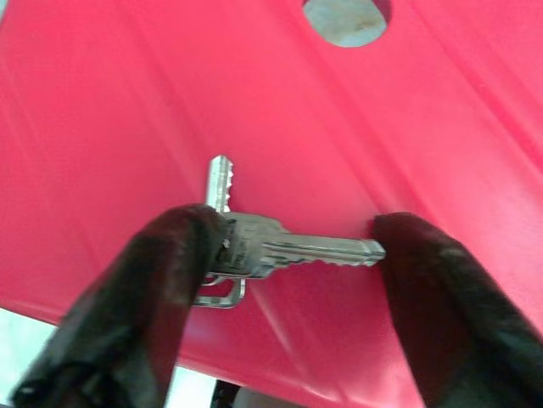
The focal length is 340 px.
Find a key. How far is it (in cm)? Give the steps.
Pixel: (260, 246)
Opposite edges: (227, 243), (375, 262)
Span in pixels = √((375 - 227)² + (262 - 243)²) = 149 px
Physical span ≈ 4.2 cm
Depth = focal length × physical span / span in pixels = 340 × 4.2 / 149 = 9.6 cm
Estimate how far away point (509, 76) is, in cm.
10.7
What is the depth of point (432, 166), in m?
0.10
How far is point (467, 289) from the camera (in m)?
0.06
